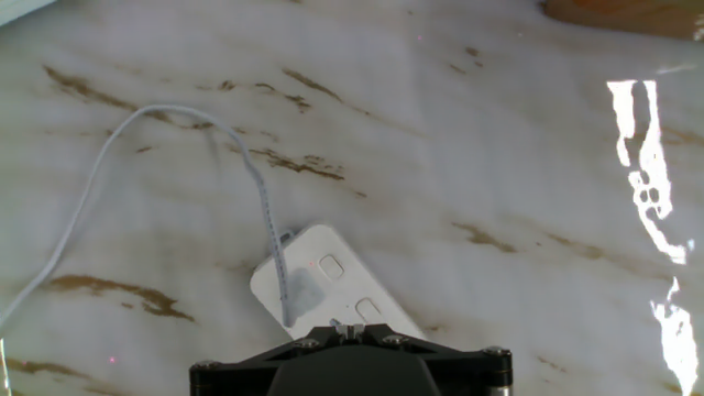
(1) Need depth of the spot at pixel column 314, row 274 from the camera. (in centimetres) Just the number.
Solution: 36.2
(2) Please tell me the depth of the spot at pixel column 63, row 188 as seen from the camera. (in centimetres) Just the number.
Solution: 37.3
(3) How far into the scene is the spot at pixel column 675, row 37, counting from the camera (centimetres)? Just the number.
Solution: 38.8
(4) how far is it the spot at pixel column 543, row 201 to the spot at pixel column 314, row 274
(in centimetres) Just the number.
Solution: 19.1
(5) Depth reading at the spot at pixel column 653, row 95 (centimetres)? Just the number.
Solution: 39.3
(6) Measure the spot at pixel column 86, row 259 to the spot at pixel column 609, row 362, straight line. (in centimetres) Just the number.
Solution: 42.7
